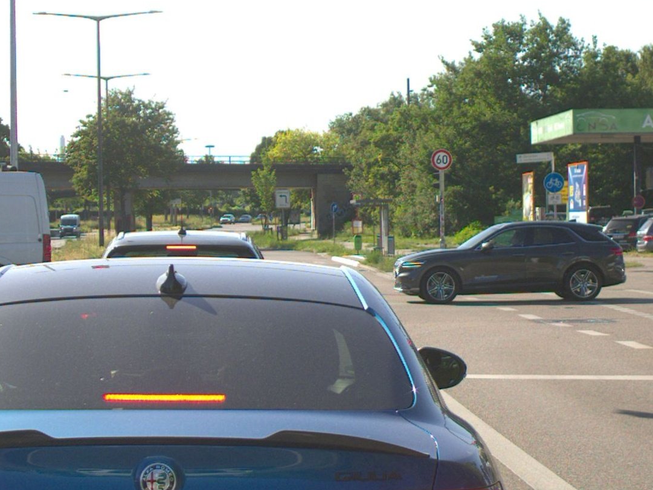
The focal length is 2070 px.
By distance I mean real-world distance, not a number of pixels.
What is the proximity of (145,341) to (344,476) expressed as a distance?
695 mm

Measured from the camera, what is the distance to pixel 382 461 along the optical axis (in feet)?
15.6

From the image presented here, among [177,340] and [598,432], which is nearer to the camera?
[177,340]

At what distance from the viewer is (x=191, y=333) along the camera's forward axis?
505 cm

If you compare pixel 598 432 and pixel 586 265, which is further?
pixel 586 265

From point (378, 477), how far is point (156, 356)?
571 mm

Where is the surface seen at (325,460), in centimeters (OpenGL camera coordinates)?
(0, -47, -456)

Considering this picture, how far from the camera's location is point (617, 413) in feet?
57.3

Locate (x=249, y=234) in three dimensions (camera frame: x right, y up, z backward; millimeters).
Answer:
(-617, 84, -16474)

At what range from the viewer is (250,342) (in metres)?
5.25

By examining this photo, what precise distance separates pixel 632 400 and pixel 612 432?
296 centimetres

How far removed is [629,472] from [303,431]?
8.69 m

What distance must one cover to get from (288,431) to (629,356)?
20.2 meters

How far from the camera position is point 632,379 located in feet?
68.8

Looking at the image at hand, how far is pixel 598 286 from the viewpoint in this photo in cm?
4188

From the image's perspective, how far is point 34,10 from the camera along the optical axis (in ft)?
201

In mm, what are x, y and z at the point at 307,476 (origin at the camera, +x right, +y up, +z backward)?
(-41, -509, -4583)

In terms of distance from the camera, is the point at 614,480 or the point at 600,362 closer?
the point at 614,480

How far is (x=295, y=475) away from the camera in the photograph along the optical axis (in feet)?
15.0

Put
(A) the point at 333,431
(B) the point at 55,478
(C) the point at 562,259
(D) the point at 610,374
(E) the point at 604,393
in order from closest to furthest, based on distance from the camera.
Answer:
(B) the point at 55,478 < (A) the point at 333,431 < (E) the point at 604,393 < (D) the point at 610,374 < (C) the point at 562,259

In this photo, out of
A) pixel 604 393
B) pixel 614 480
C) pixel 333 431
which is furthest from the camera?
pixel 604 393

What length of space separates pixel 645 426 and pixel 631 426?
11 centimetres

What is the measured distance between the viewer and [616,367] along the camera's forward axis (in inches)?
889
